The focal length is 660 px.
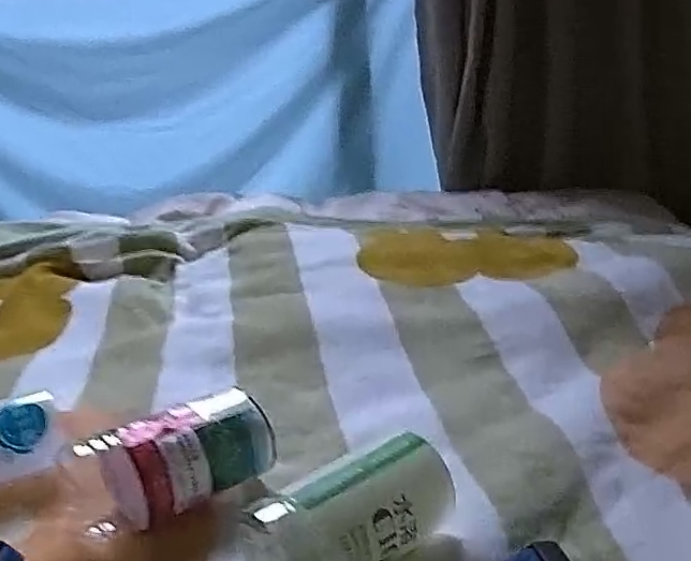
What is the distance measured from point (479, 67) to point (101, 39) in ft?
2.33

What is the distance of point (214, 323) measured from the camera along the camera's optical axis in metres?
0.63

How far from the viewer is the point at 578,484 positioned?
0.39 m

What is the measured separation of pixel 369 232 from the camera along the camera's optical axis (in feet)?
2.60

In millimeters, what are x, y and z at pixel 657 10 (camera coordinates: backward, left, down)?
(-1101, -607, -532)

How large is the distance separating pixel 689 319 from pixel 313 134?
89.6 cm

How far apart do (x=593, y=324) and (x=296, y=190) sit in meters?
0.85

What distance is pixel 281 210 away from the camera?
3.016 feet

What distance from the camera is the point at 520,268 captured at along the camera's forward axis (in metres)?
0.67

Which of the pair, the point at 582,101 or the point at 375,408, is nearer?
the point at 375,408

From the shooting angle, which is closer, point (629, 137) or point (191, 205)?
point (191, 205)

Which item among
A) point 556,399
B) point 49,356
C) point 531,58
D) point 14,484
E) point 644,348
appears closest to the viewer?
point 14,484

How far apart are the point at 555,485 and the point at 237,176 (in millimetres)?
1023

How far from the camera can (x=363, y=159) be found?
1336mm

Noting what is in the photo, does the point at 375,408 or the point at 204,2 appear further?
the point at 204,2

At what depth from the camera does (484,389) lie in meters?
0.50

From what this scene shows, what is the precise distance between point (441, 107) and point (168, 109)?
51.6 centimetres

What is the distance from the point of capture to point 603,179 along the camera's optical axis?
3.985ft

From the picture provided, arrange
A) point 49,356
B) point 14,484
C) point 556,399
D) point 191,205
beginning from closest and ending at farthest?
point 14,484, point 556,399, point 49,356, point 191,205

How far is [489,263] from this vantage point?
26.78 inches

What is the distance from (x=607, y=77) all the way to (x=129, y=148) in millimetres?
931

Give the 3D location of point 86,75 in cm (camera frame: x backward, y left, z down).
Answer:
(-118.4, 49.0, -41.5)

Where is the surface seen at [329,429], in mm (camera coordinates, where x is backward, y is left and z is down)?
(-471, 11, 108)
